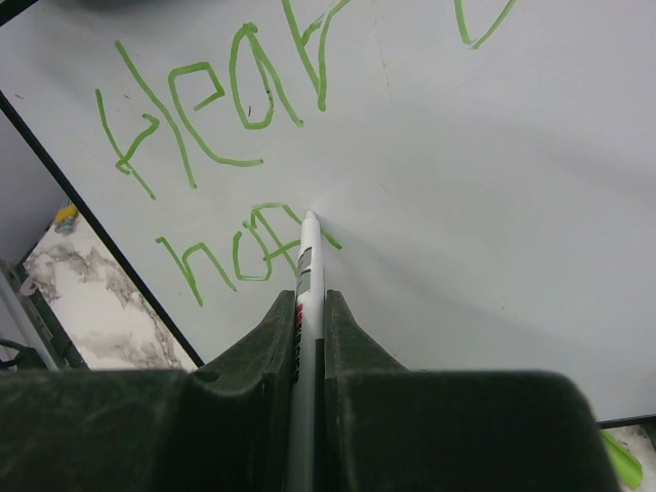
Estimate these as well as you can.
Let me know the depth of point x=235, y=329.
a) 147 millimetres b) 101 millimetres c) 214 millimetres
c

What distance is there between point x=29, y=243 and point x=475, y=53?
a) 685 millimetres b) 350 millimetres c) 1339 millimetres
a

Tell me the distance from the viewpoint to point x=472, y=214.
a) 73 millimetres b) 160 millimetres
b

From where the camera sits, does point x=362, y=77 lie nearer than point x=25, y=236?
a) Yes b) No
a

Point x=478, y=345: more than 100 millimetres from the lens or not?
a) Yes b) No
a

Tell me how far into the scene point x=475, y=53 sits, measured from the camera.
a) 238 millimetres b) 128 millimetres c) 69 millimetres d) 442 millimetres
b

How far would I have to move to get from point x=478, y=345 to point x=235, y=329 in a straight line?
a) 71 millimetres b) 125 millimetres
b

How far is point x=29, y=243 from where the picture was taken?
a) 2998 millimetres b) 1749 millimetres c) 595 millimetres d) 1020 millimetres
c

